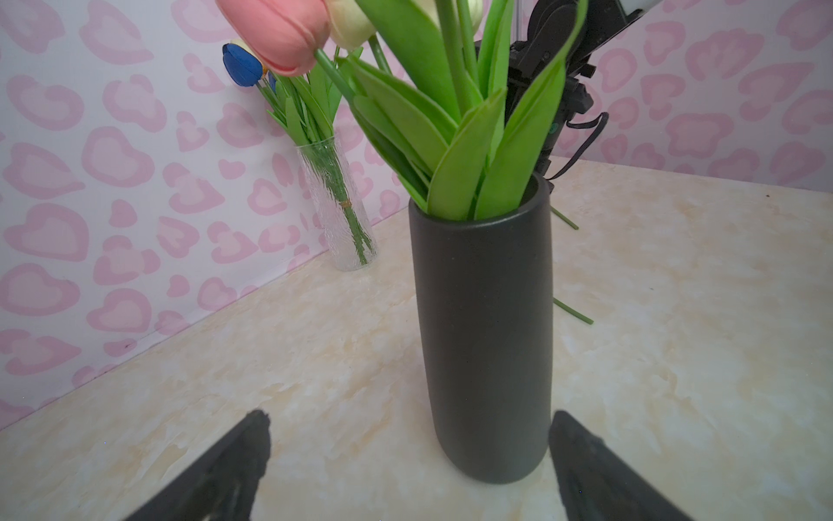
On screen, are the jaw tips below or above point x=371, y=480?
above
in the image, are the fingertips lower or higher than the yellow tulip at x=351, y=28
lower
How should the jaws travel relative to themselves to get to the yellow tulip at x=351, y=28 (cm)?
left: 2.2 cm; up: 11.7 cm; forward: 10.2 cm
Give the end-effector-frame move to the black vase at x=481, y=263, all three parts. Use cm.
right: 3.5 cm; up: 2.9 cm; forward: 5.3 cm
